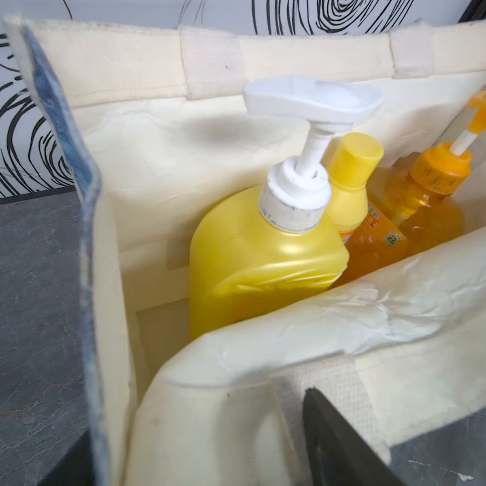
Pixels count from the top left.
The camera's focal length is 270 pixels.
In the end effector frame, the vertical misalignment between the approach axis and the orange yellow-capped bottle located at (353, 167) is 5 centimetres up.
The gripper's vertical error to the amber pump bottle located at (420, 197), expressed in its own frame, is 2 centimetres up.
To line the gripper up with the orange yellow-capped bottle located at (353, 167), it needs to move 9 centimetres right.
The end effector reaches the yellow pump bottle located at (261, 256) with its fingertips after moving 2 centimetres right, 1 centimetre up and 7 centimetres forward.
